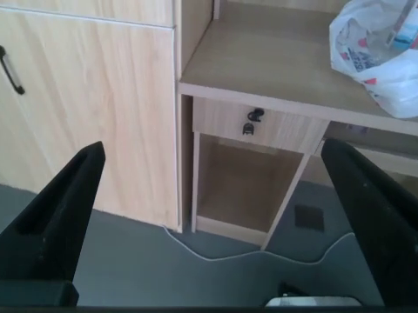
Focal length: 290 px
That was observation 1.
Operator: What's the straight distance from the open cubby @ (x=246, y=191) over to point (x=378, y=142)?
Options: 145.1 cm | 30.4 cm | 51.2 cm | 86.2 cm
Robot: 51.2 cm
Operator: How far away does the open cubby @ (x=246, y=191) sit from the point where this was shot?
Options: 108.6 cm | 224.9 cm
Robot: 108.6 cm
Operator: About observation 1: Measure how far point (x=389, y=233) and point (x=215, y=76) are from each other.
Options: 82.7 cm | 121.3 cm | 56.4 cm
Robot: 56.4 cm
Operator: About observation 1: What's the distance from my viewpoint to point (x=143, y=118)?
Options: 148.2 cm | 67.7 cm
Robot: 67.7 cm
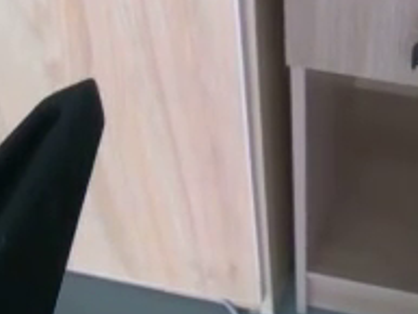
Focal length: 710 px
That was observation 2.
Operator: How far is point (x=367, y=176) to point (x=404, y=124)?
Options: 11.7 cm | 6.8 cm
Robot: 11.7 cm
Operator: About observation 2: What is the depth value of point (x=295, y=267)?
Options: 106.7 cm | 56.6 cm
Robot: 106.7 cm
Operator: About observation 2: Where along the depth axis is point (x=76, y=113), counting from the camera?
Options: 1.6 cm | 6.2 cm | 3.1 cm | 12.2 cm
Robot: 12.2 cm
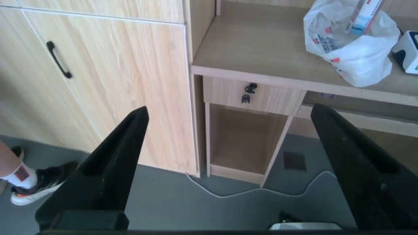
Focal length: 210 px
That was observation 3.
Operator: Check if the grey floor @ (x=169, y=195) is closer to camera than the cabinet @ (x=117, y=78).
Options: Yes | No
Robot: No
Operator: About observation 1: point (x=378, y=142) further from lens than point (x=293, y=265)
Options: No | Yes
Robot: No
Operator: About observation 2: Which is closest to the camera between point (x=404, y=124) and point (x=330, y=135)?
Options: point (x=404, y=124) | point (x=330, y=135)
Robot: point (x=330, y=135)
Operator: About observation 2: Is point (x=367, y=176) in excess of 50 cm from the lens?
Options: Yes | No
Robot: Yes
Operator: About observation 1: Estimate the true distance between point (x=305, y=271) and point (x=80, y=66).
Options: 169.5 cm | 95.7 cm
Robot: 95.7 cm
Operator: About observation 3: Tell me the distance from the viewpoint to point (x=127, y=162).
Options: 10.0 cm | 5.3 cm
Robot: 10.0 cm
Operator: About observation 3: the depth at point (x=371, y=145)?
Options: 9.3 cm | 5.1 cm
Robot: 9.3 cm
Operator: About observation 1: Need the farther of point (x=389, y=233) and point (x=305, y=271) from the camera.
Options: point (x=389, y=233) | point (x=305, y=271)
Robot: point (x=305, y=271)
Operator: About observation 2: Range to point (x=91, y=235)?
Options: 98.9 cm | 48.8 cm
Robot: 98.9 cm
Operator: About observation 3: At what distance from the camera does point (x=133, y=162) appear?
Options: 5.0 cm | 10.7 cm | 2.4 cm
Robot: 10.7 cm
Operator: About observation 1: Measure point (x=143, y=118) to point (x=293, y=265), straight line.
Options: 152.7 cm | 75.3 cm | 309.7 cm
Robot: 75.3 cm
